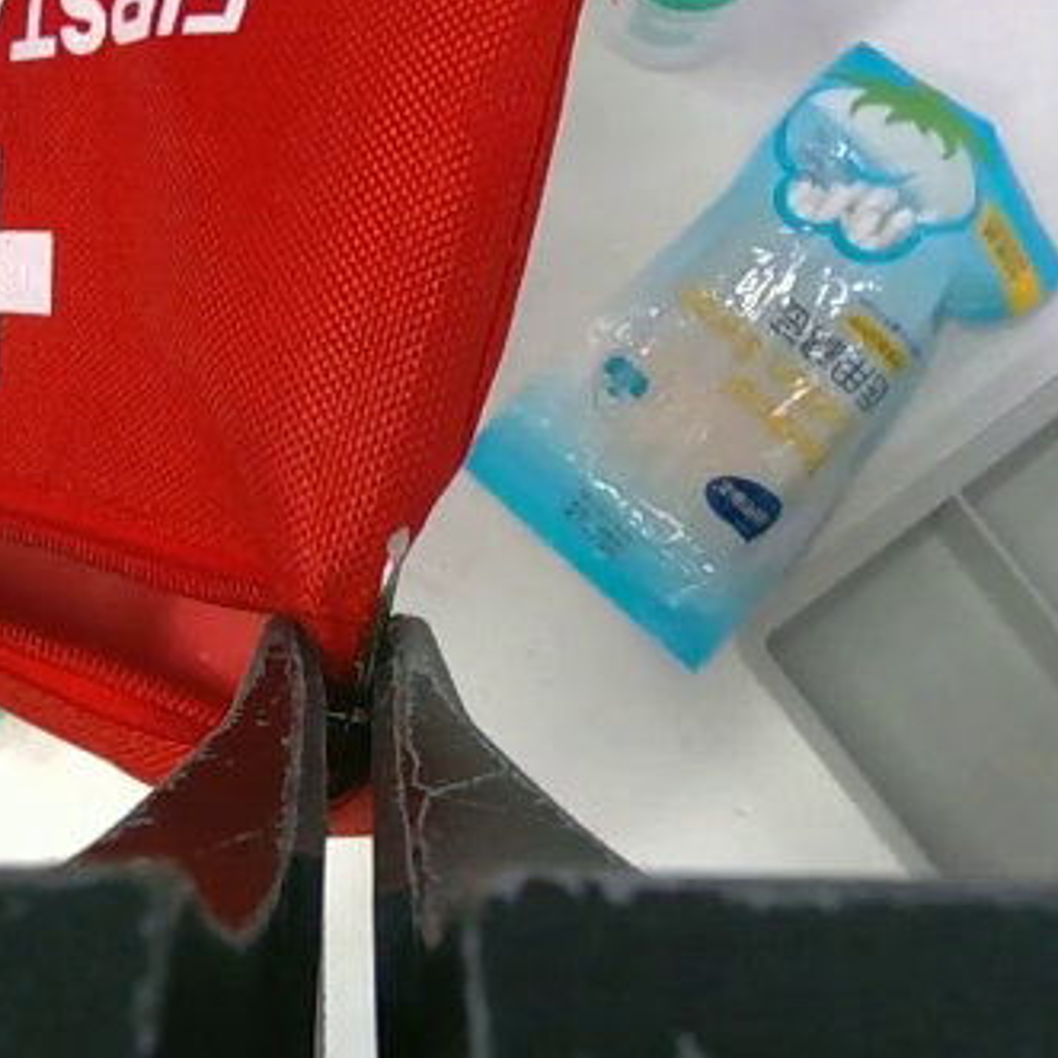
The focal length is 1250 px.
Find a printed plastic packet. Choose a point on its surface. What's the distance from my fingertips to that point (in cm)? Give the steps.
Where the fingertips would meet: at (358, 640), depth ≈ 14.9 cm
Printed plastic packet: at (688, 445), depth ≈ 36.1 cm
Ahead = object depth - fingertip depth = 36.1 - 14.9 = 21.2 cm
Right of the fingertips ≈ 9.3 cm
Down from the fingertips ≈ -3.2 cm
Straight-line distance = √(ahead² + right² + down²) = √(21.2² + 9.3² + (-3.2)²) = 23.4 cm
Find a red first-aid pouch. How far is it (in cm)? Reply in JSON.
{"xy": [158, 142], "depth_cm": 15.9}
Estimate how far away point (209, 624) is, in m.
0.16
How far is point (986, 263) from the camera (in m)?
0.35
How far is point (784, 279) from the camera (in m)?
0.35
